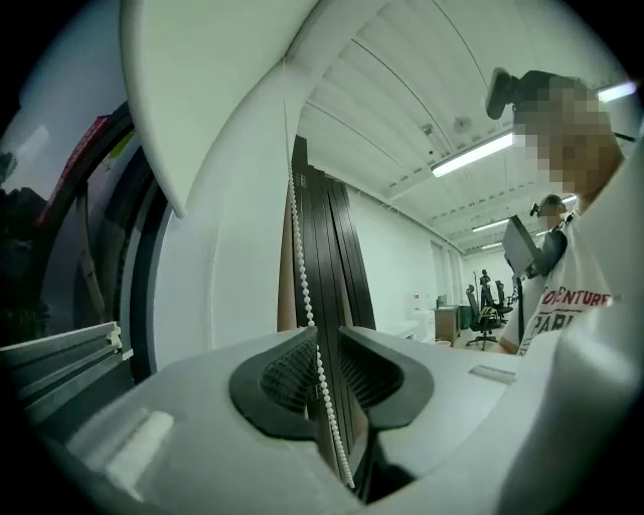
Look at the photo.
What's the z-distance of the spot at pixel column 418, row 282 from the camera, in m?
The camera is 2.689 m from the spot at pixel column 418, row 282.
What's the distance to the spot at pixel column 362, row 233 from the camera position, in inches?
83.3 in.
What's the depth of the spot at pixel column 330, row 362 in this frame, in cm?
I'd estimate 49.4 cm.
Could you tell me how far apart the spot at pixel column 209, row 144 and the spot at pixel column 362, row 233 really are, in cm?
Estimated: 202.7 cm.
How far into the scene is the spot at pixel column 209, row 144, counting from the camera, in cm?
The spot at pixel column 209, row 144 sits about 27.7 cm away.
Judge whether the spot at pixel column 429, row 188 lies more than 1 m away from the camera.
yep
